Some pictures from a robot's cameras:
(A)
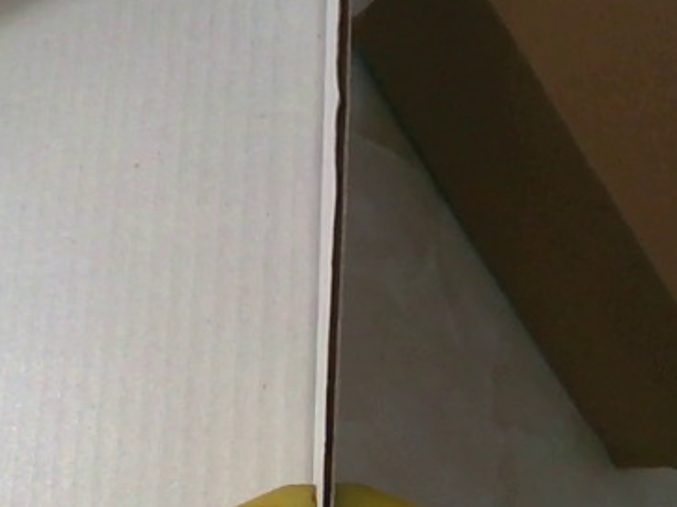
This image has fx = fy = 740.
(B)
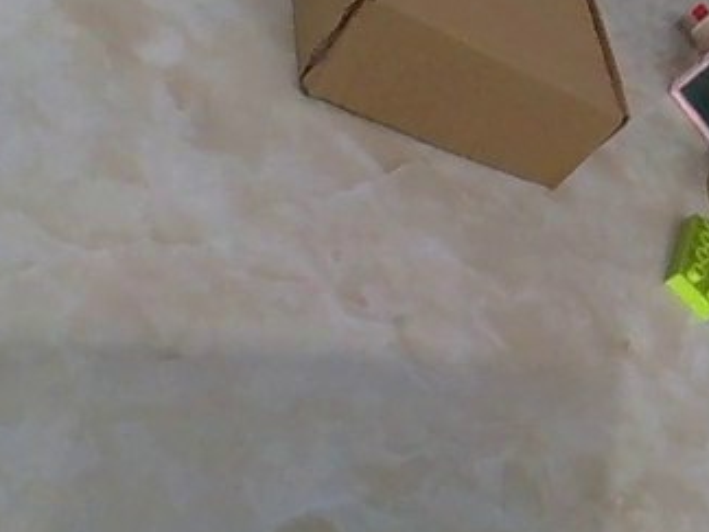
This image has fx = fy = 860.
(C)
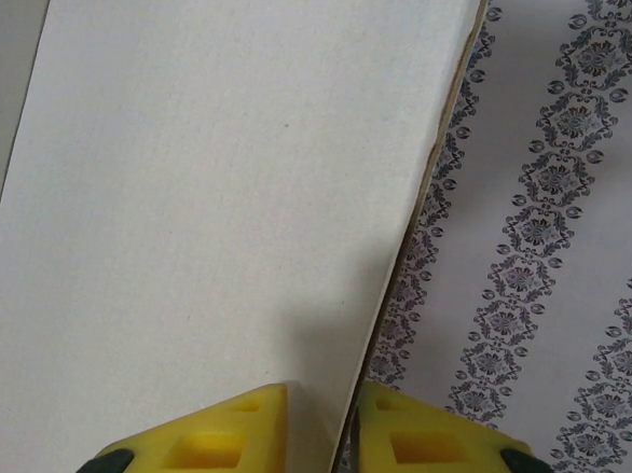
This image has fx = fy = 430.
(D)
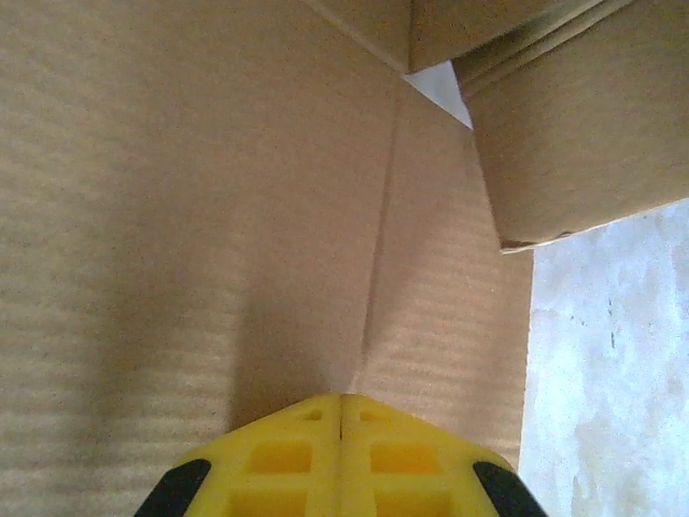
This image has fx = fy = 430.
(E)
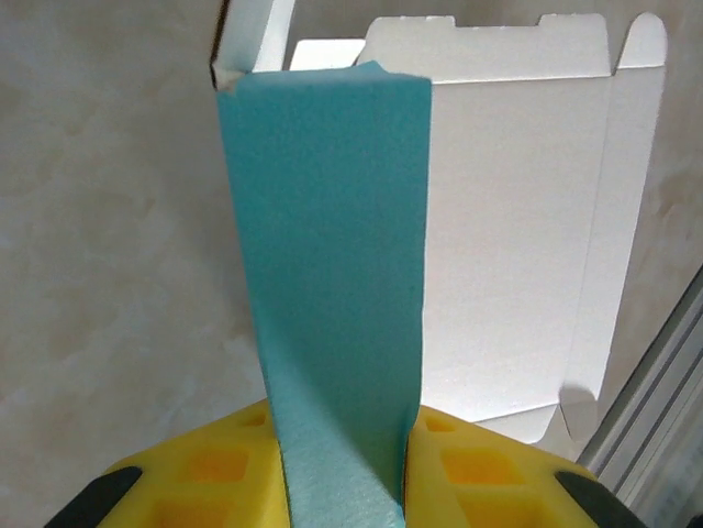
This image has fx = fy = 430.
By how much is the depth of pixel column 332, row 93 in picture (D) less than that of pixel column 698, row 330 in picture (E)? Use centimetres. 25.7 centimeters.
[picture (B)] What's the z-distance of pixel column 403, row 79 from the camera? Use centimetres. 37.7 centimeters.
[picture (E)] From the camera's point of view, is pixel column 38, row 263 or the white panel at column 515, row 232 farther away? The white panel at column 515, row 232.
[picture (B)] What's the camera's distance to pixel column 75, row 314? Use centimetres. 26.0 centimeters.
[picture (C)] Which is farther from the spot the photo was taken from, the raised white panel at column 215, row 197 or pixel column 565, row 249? Pixel column 565, row 249.
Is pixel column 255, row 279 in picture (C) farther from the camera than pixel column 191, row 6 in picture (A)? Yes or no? No.
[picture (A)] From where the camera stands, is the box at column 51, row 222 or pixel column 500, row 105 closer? The box at column 51, row 222.
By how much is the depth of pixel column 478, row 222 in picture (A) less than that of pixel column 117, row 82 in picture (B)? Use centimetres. 11.4 centimeters.
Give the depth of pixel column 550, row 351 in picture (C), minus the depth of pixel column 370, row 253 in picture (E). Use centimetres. 43.8 centimeters.
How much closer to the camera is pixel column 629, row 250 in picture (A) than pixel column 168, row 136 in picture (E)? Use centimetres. 3.7 centimeters.
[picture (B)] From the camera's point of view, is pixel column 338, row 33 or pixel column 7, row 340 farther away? Pixel column 338, row 33.
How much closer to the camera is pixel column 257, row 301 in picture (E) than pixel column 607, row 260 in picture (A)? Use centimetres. 11.4 centimeters.
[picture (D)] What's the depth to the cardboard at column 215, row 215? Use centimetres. 8.7 centimeters.
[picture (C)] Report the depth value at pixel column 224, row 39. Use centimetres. 10.7 centimeters.
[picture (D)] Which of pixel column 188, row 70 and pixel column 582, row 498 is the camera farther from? Pixel column 582, row 498.
